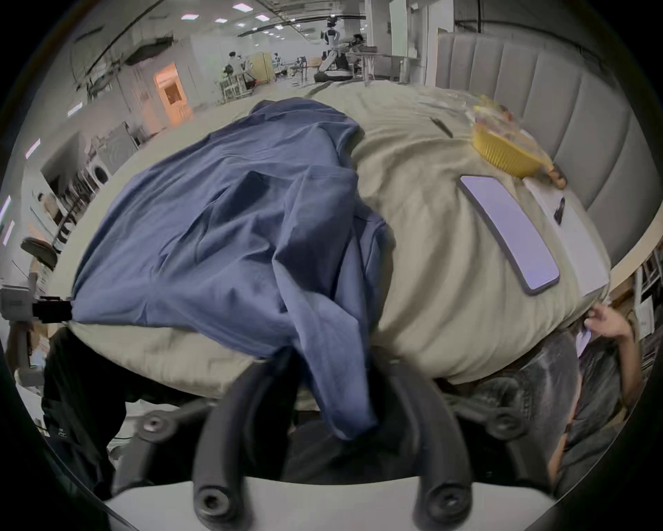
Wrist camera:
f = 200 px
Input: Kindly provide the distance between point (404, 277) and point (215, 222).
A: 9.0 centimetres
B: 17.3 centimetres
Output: B
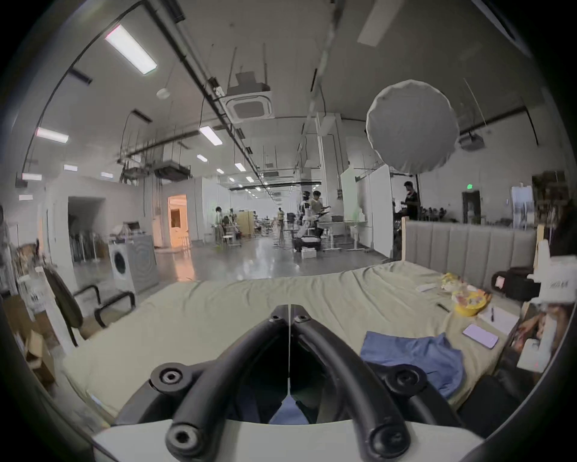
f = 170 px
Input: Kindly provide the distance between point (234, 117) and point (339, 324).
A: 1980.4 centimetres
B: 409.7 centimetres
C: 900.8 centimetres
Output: B
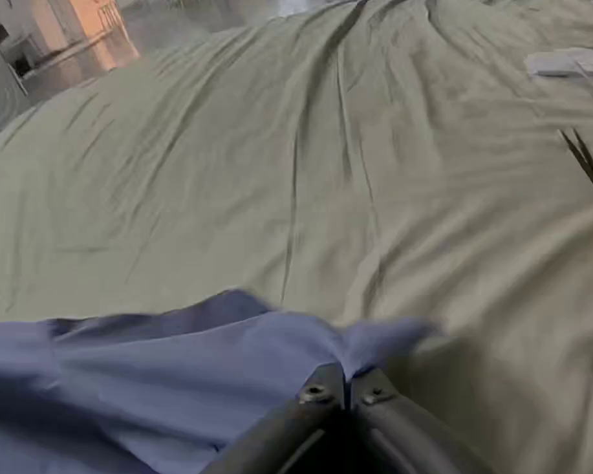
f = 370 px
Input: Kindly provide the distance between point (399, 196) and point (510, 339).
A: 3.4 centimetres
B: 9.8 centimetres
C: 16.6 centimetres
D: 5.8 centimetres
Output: C
